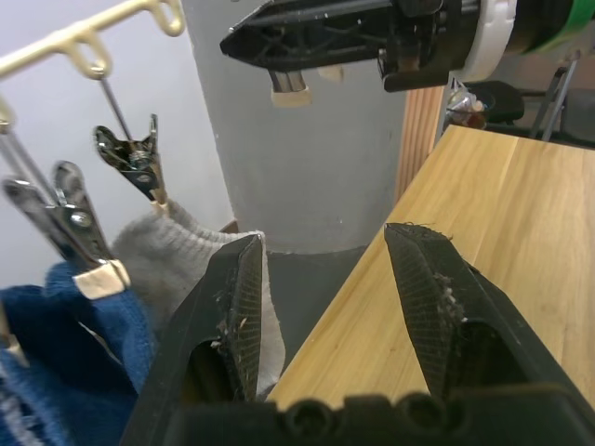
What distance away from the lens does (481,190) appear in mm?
437

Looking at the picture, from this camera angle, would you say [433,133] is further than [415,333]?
Yes

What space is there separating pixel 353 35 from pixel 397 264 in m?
0.11

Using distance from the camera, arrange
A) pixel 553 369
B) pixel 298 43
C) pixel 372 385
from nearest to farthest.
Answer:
pixel 553 369 < pixel 298 43 < pixel 372 385

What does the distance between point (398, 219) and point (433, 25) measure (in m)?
0.26

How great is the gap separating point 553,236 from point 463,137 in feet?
0.71

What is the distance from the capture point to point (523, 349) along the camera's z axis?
6.1cm

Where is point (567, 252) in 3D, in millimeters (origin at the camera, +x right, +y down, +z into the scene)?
(260, 30, 356)

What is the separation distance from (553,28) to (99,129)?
0.21 meters

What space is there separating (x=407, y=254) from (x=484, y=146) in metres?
0.50

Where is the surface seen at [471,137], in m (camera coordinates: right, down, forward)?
(0.251, -0.122, 0.536)

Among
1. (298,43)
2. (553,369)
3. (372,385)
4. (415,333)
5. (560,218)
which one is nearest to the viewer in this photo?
(553,369)

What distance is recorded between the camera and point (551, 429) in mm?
49

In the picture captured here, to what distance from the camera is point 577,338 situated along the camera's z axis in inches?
11.50

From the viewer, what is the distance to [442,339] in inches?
2.73

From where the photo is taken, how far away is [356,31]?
0.533ft

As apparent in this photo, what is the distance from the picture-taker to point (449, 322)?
66mm

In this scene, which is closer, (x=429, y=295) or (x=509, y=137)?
(x=429, y=295)

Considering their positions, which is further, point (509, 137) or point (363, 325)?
point (509, 137)

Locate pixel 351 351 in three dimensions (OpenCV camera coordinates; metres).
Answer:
(0.042, 0.106, 0.299)

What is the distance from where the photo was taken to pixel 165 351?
64 millimetres

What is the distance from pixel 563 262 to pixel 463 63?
26.4cm

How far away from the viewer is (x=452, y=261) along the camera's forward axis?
7.7 cm
